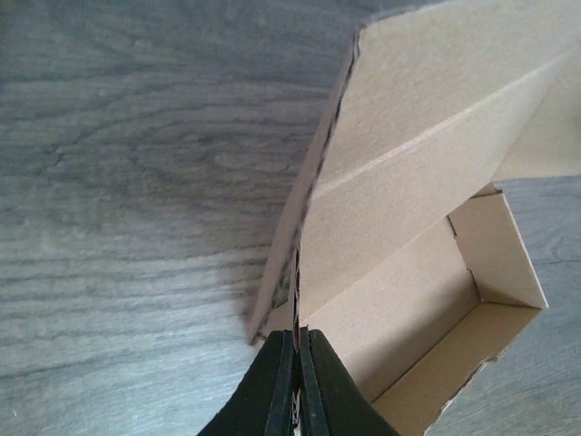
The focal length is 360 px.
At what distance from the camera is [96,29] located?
0.19 meters

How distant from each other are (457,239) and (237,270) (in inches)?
6.94

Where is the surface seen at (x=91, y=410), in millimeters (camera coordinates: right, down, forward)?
(-105, 97, 181)

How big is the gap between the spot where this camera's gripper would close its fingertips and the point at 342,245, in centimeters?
4.4

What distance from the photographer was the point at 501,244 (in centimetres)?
25.1

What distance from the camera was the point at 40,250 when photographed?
0.572 feet

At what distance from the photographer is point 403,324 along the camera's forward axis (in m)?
0.25

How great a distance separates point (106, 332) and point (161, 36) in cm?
16.5

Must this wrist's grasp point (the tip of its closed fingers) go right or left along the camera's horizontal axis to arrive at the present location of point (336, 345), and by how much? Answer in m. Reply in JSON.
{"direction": "right", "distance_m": 0.027}

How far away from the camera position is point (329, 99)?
0.795 feet

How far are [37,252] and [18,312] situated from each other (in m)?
0.03

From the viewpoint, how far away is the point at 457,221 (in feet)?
0.89

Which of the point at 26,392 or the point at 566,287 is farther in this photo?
the point at 566,287

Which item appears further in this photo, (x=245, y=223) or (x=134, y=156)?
(x=245, y=223)

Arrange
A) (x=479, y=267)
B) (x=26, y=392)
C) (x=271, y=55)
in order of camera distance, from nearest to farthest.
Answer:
(x=26, y=392), (x=271, y=55), (x=479, y=267)

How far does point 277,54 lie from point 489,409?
328 millimetres

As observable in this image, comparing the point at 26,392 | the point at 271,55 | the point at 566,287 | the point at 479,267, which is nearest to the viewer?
the point at 26,392

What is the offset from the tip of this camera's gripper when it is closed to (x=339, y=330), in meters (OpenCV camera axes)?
(0.028, 0.036, 0.135)

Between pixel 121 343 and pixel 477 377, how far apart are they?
274 millimetres

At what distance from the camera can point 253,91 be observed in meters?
0.22

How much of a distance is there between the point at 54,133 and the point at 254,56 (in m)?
0.12

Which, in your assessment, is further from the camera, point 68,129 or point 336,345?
point 336,345

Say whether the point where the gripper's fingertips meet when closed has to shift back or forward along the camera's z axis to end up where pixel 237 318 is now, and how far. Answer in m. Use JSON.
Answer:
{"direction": "forward", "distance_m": 0.118}

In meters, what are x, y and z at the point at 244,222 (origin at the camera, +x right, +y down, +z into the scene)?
(-0.030, 0.001, 0.217)

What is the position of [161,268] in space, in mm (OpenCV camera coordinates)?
(-74, 26, 197)

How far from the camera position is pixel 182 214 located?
0.20m

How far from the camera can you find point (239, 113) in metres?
0.22
